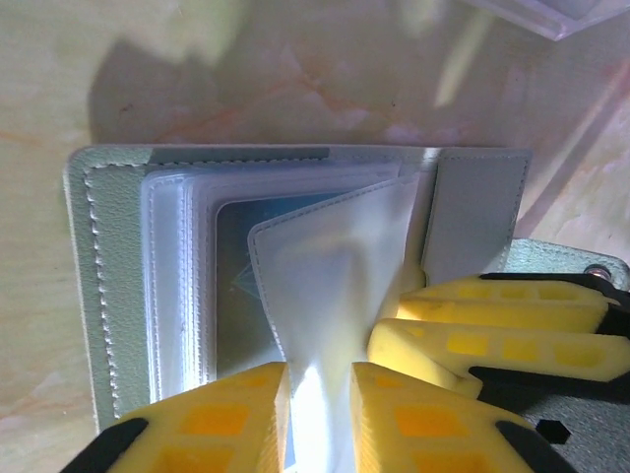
Query: Is the point at (438, 361) less than 19 centimetres away from where the picture was taken?
Result: yes
Query: How far is the point at (204, 299) from where the picture was taken?
Result: approximately 8.2 centimetres
Query: Can you tell me which is farther away, the point at (116, 226) or the point at (546, 209)?
Result: the point at (546, 209)
Query: The point at (328, 363) and the point at (263, 155): distance?
Result: approximately 5.6 centimetres
